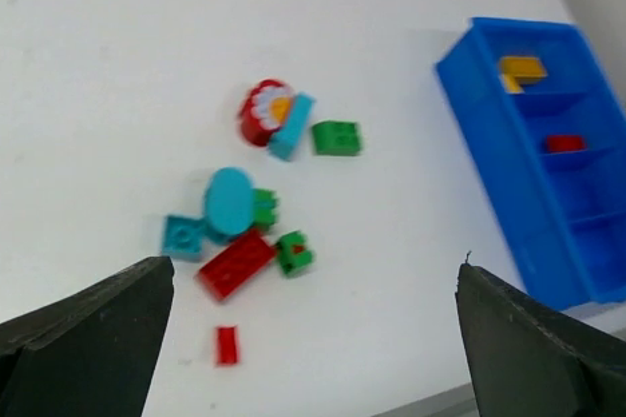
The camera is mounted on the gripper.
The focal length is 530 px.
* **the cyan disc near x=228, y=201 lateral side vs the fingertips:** left
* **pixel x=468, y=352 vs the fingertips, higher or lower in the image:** lower
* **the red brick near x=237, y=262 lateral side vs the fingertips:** left
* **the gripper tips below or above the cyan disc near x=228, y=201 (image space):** below
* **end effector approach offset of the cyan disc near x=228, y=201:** 20.9cm
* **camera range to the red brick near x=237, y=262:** 44.1cm
